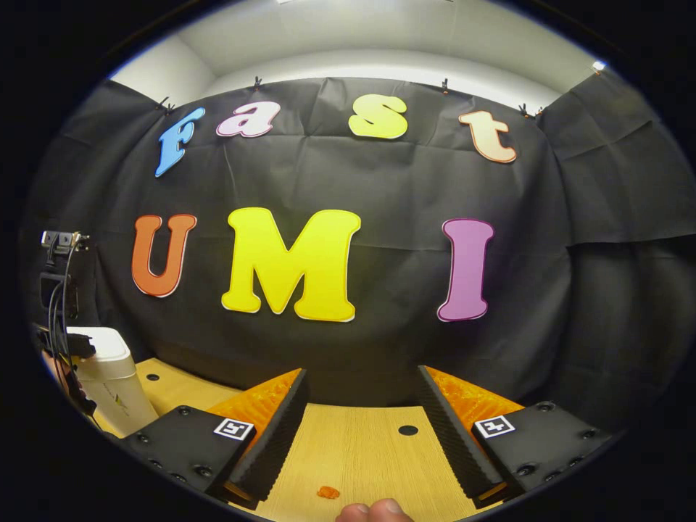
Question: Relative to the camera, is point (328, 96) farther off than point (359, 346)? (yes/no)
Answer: Yes

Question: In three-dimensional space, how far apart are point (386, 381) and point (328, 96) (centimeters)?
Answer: 106.8cm

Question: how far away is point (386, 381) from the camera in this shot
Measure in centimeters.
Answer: 56.2cm

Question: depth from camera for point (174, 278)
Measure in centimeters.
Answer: 54.8cm

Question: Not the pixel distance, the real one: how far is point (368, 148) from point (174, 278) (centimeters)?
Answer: 72.0cm

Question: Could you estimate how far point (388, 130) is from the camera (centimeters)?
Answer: 62.6cm

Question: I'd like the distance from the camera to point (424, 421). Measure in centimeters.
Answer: 50.2cm

